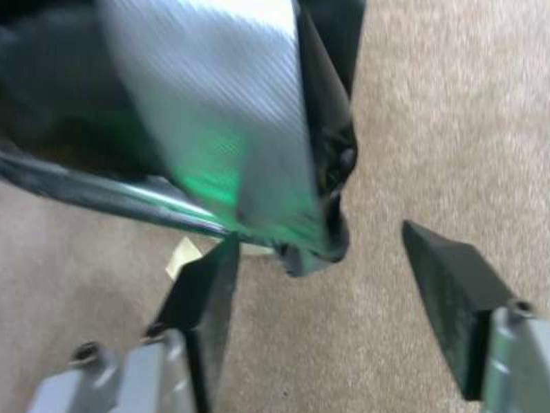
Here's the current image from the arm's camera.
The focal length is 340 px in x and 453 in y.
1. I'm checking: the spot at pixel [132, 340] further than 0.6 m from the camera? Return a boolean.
false
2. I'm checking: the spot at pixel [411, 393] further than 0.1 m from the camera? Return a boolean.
true
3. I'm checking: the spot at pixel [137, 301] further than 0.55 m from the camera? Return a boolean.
false
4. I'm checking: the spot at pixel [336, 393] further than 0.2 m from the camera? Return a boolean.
true
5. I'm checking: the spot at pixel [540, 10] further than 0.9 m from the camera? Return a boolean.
false
